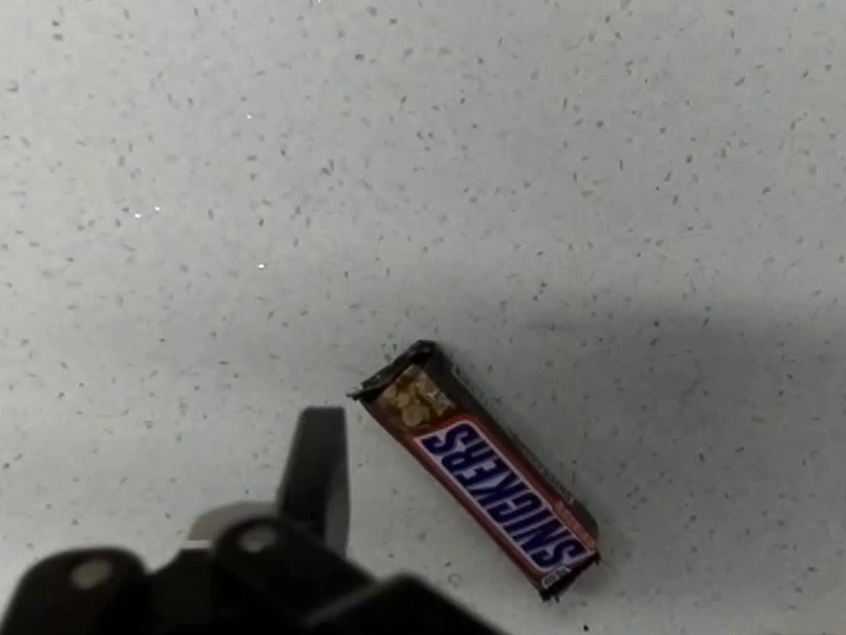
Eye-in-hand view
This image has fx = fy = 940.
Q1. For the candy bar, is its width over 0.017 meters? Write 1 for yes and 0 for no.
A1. 1

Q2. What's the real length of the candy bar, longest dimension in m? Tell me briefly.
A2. It's about 0.110 meters long.

